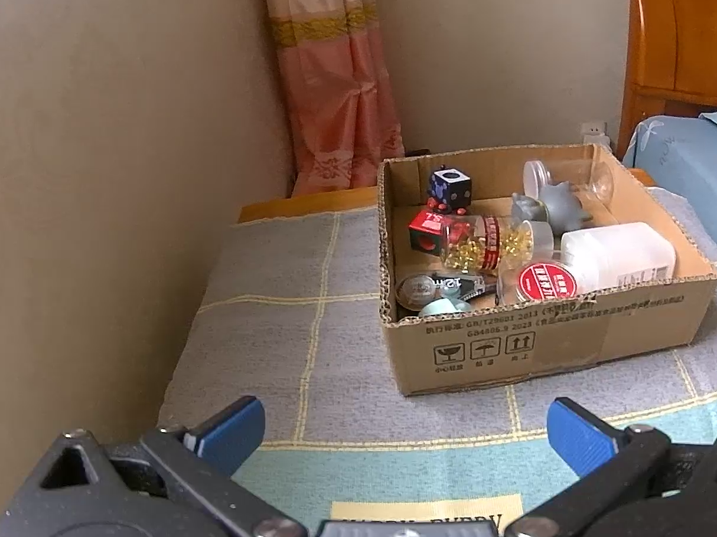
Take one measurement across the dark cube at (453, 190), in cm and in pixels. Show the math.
True size ~ 4.5 cm
Endpoints: (428, 189), (471, 192)
Size in pixels = sqrt((471 - 428)**2 + (192 - 189)**2) = 43 px
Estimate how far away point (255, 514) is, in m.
0.064
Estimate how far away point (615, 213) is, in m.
0.434
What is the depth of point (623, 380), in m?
0.305
